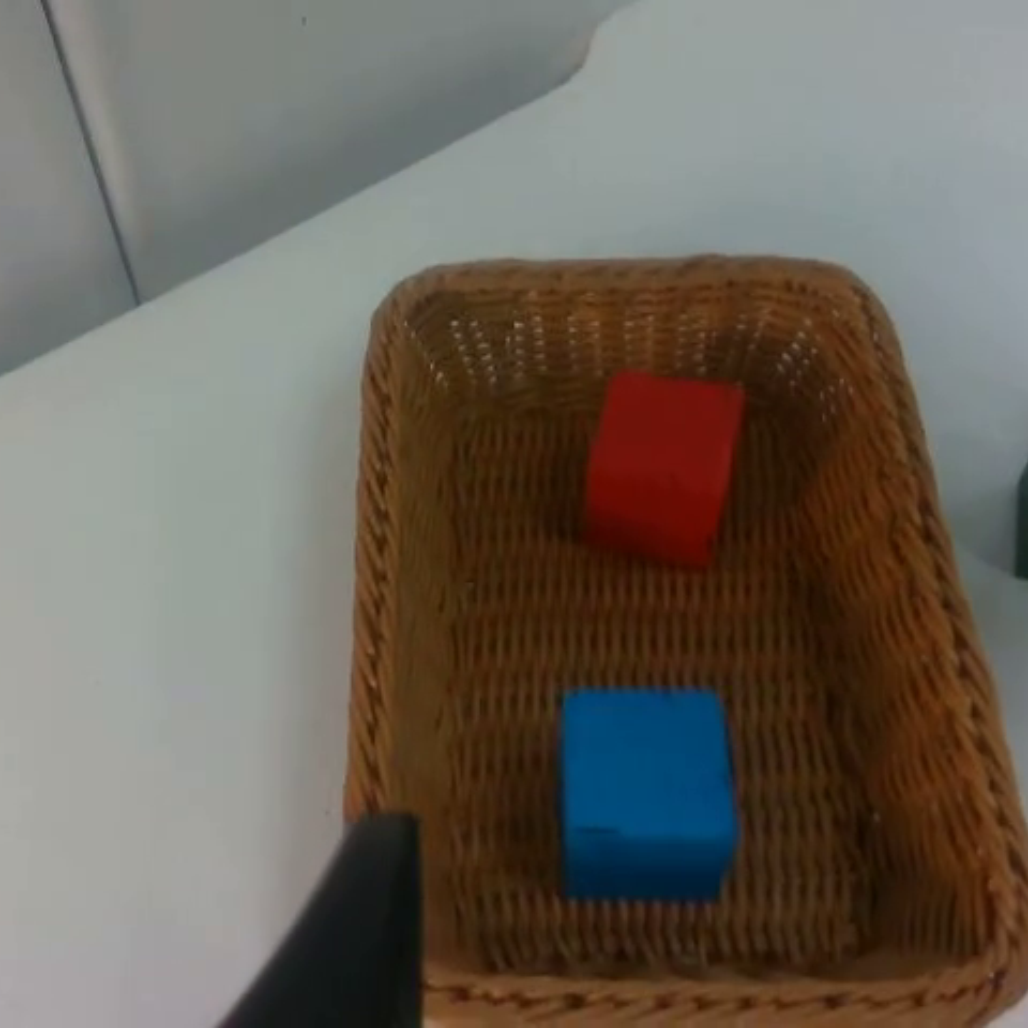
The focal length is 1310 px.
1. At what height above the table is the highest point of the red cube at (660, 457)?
2.5 inches
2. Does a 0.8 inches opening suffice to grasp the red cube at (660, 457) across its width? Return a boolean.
False
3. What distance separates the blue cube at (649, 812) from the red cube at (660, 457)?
5.2 inches
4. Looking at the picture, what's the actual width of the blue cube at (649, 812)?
2.0 inches
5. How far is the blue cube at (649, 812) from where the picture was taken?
15.1 inches
